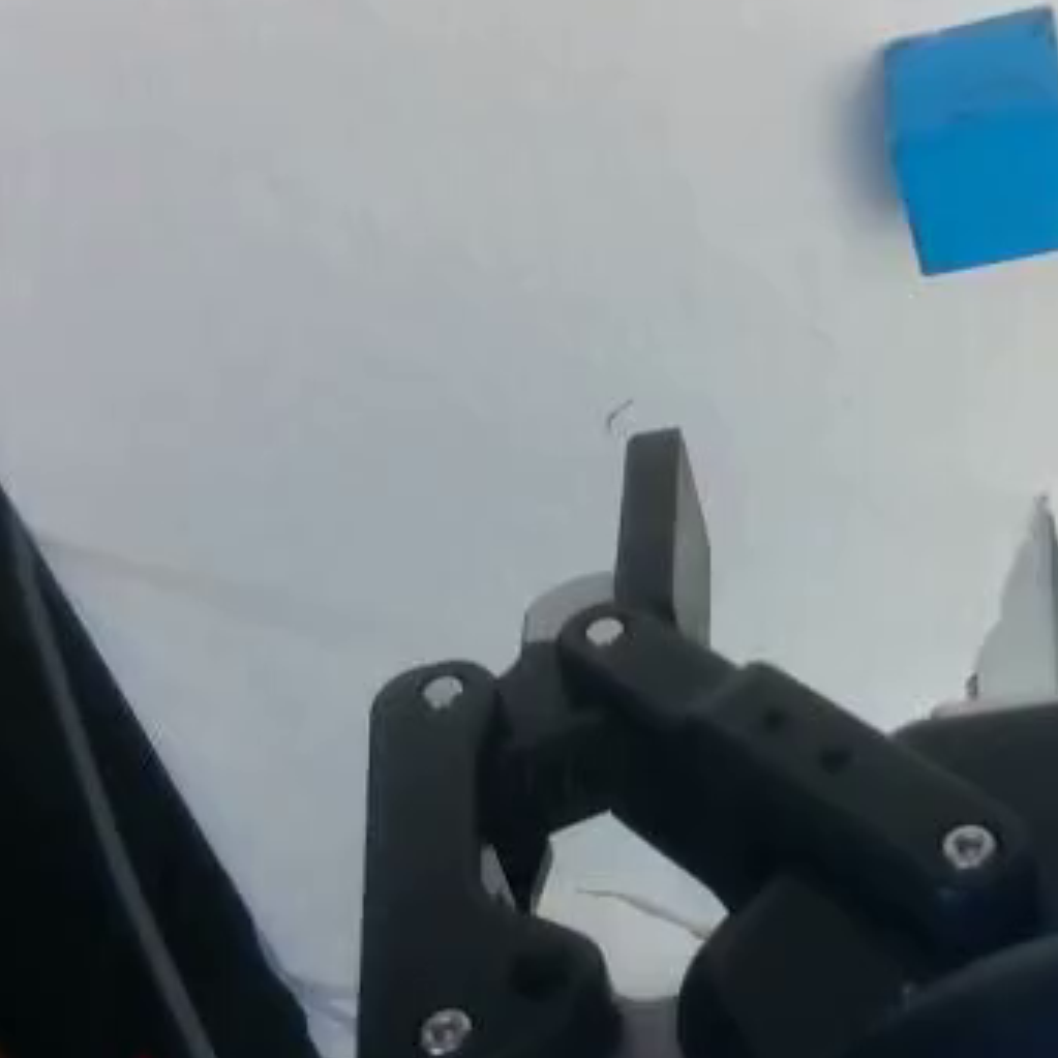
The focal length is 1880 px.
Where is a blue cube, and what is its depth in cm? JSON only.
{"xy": [981, 134], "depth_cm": 51.9}
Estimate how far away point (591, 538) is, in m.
0.70
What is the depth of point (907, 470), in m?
0.67
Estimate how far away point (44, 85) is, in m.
0.57
